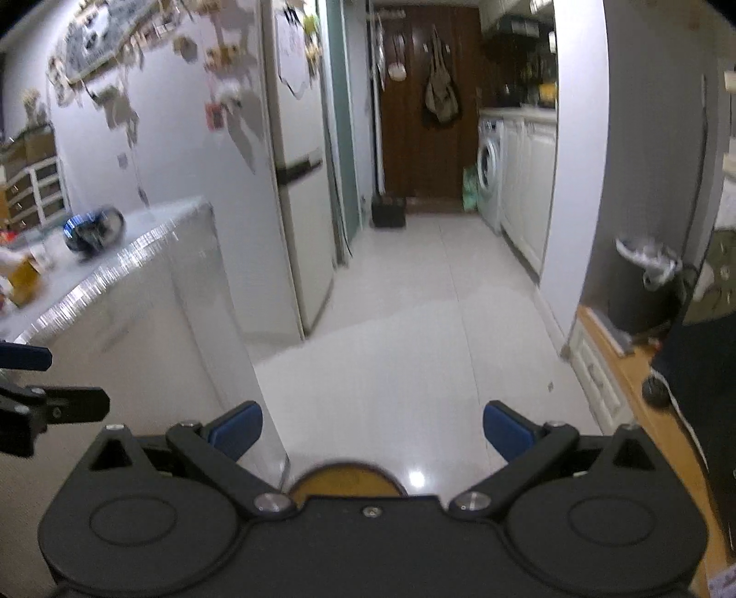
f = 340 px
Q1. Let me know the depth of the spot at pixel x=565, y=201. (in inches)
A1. 45.9 in from the camera.

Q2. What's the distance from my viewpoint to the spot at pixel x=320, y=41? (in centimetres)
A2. Approximately 117.4 cm.

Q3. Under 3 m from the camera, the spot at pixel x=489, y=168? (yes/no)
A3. yes

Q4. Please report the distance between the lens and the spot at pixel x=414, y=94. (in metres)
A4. It's about 2.512 m away.

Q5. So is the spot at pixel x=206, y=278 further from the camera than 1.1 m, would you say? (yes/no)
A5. no

